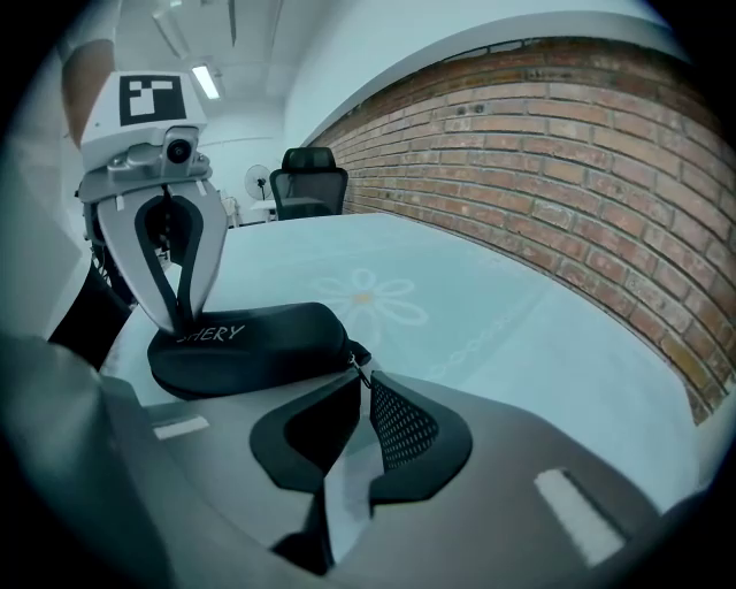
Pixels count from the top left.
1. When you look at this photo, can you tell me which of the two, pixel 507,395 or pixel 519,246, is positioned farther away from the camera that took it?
Pixel 519,246.
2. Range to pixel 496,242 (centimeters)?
46.2 centimetres.
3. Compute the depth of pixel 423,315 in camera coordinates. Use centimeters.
19.3 centimetres.
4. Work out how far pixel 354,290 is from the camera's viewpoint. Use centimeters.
23.2 centimetres.
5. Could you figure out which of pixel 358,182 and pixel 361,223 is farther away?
Pixel 358,182.
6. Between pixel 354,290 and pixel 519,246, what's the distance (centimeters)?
50.0 centimetres.
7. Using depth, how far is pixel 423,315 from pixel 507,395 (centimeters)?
11.5 centimetres.
